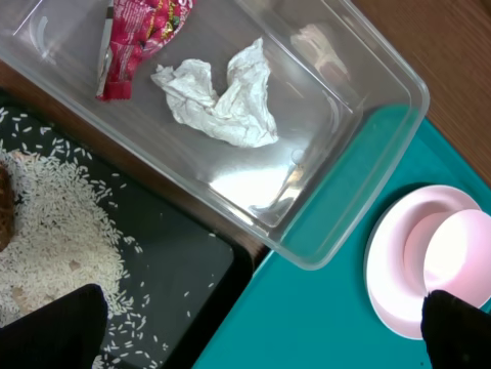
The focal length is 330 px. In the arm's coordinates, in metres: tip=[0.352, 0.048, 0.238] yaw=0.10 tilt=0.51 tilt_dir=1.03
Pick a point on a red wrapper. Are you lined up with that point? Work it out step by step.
Red wrapper: pixel (147, 19)
Spot straight below the gripper: (187, 206)
Error right in the image ≈ -0.035 m
Error up in the image ≈ 0.161 m
Image right, in the arm's axes = (cos(yaw), sin(yaw)) = (cos(0.10), sin(0.10)) = (0.995, 0.100)
Image up, in the arm's axes = (-sin(yaw), cos(yaw)) = (-0.100, 0.995)
Move = error right · image right + error up · image up = -0.035 · (0.995, 0.100) + 0.161 · (-0.100, 0.995) = (-0.051, 0.157) m
Target = tip + move = (0.352, 0.048) + (-0.051, 0.157) = (0.301, 0.205) m
Distance to move = √((-0.051)² + 0.157²) = 0.165 m
Lined up (within 0.02 m)? 0.165 ≥ 0.02, so no
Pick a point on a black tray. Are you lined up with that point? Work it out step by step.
Black tray: pixel (188, 259)
Spot straight below the gripper: (187, 206)
Error right in the image ≈ 0.001 m
Error up in the image ≈ -0.053 m
Image right, in the arm's axes = (cos(yaw), sin(yaw)) = (cos(0.10), sin(0.10)) = (0.995, 0.100)
Image up, in the arm's axes = (-sin(yaw), cos(yaw)) = (-0.100, 0.995)
Move = error right · image right + error up · image up = 0.001 · (0.995, 0.100) + (-0.053) · (-0.100, 0.995) = (0.006, -0.053) m
Target = tip + move = (0.352, 0.048) + (0.006, -0.053) = (0.358, -0.005) m
Distance to move = √(0.006² + (-0.053)²) = 0.053 m
Lined up (within 0.02 m)? 0.053 ≥ 0.02, so no
